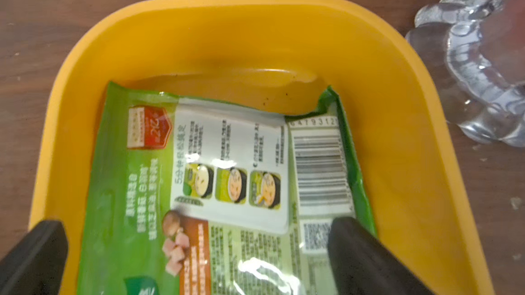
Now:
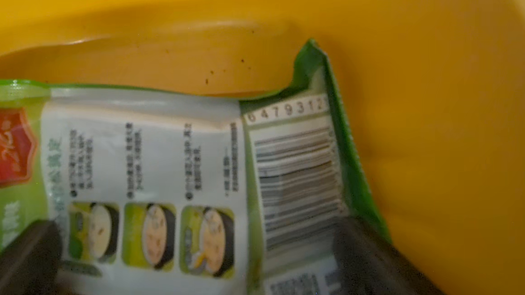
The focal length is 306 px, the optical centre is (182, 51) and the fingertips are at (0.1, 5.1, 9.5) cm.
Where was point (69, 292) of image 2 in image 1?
[182, 214]
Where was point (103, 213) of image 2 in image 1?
[204, 171]
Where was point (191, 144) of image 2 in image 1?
[258, 134]
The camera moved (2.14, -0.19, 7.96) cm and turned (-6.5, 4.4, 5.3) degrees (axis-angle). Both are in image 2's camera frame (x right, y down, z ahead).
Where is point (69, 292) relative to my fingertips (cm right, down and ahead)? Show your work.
Same point in image 1: (182, 214)
Lens distortion: small
With the camera's turn undone = (182, 214) rotated by (6.5, -4.4, -5.3) degrees = (172, 172)
Disparity in y = 172 - 292 = -120 px
Pixels from centre = 172 - 51 = 121 px
Depth = (focal length * move down - pixels from centre * move ahead) / disparity = (306 * (-0.19) - 121 * 7.96) / (-120) = (-58.14 - 963.16) / (-120) = -1021.3 / (-120) = 8.5 cm
Right of the camera ≈ -3.2 cm
Down from the camera ≈ 6.3 cm
Offset = (right, down, depth) - fingertips = (-3.2, 6.3, 8.5) - (0.1, 5.1, 9.5) = (-3.3, 1.2, -1.0) cm
Would closing now pinch that exact spot? maybe
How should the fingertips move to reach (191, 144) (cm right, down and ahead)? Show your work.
Same point in image 1: (258, 134)
Lens distortion: small, but non-square pixels can throw off triangulation
Estimated depth ≈ 9.6 cm
Right of the camera ≈ 0.3 cm
Down from the camera ≈ 2.7 cm
Offset = (right, down, depth) - fingertips = (0.3, 2.7, 9.6) - (0.1, 5.1, 9.5) = (0.2, -2.4, 0.1) cm
Would closing now pinch that exact spot? no
